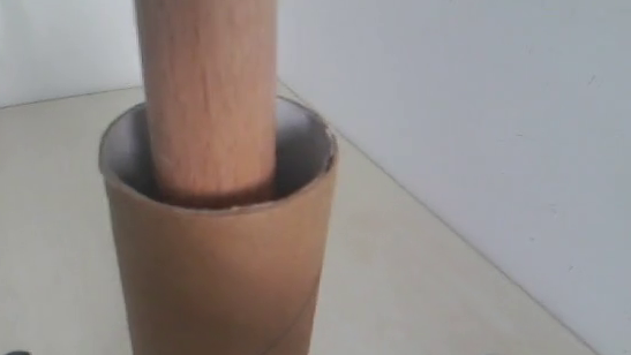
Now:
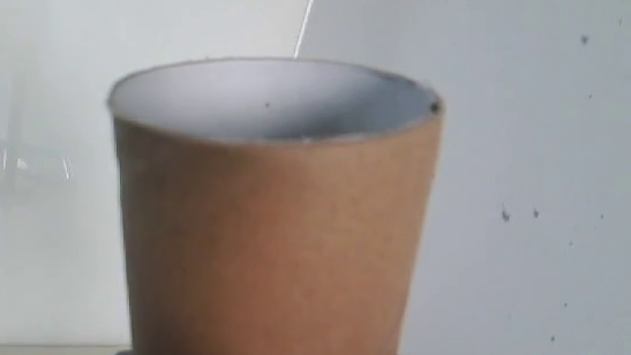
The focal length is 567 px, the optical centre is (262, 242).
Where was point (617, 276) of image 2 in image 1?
out of view
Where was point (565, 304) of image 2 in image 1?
out of view
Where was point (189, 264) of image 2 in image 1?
moved
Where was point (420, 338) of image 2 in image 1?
out of view
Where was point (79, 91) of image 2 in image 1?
out of view
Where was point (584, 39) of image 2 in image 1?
out of view
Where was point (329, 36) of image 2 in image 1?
out of view
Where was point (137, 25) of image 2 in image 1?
out of view
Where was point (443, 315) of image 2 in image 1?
out of view
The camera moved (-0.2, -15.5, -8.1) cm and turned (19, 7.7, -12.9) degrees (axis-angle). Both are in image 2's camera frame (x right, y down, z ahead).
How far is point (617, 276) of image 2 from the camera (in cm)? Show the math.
In image 1: out of view, so can't triangulate
Depth ≈ 38.7 cm
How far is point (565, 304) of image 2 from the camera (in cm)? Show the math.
In image 1: out of view, so can't triangulate
Depth ≈ 41.8 cm
